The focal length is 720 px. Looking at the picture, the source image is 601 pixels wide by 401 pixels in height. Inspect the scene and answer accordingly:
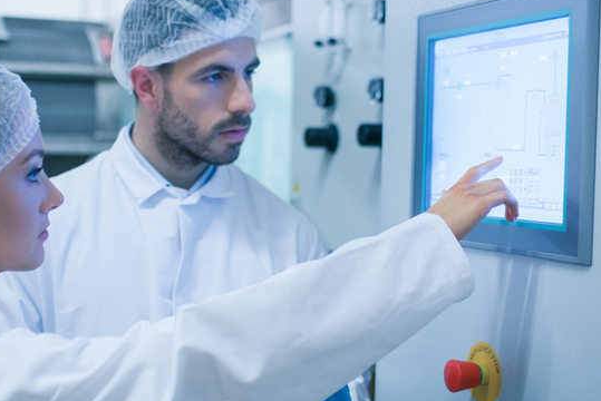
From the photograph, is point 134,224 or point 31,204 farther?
point 134,224

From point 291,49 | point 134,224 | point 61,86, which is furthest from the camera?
point 61,86

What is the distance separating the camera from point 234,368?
27.9 inches

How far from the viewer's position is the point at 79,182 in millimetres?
1291

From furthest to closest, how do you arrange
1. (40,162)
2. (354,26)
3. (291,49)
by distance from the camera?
(291,49)
(354,26)
(40,162)

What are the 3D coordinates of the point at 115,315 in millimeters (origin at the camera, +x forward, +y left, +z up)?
(1172, 308, -192)

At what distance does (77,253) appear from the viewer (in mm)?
1193

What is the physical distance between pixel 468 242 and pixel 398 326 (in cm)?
28

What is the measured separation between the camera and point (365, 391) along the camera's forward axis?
1.30 metres

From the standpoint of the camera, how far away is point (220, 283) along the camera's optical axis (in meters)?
1.24

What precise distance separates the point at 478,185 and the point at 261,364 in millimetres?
364

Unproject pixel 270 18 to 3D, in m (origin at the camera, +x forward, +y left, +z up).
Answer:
(2.53, 0.11, 0.64)

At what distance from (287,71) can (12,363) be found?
1.57m

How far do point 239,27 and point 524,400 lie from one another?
0.79m

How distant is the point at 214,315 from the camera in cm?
73

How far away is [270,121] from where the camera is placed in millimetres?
2309

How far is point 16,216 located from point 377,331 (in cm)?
45

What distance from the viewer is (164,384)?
2.27 ft

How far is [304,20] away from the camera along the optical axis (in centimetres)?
177

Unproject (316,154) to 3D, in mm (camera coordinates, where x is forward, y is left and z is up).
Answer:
(1754, -37, 113)

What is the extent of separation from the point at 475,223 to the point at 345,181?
0.80 metres

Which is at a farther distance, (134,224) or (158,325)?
(134,224)
